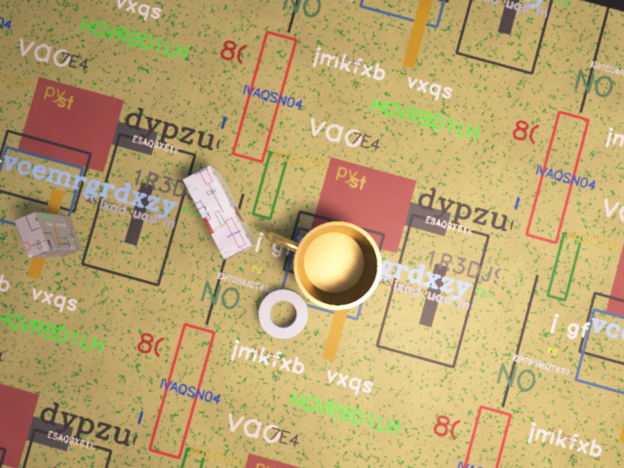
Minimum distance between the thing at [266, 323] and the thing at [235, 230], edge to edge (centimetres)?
5.8 cm
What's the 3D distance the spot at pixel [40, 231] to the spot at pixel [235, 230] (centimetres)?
20.3 cm
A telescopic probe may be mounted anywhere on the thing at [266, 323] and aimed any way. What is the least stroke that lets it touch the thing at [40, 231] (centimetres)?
22.7 cm
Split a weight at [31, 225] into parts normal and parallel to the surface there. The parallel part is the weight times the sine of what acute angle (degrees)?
0 degrees
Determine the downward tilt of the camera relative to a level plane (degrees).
89 degrees
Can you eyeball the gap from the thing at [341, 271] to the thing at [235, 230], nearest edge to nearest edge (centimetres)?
1.7 cm
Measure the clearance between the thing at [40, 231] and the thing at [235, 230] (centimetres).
15.4 cm
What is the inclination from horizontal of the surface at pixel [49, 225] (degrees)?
90 degrees
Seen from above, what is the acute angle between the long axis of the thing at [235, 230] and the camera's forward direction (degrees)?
27 degrees
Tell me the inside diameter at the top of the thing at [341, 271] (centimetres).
8.4 cm
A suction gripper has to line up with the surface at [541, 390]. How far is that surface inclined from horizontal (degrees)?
0 degrees
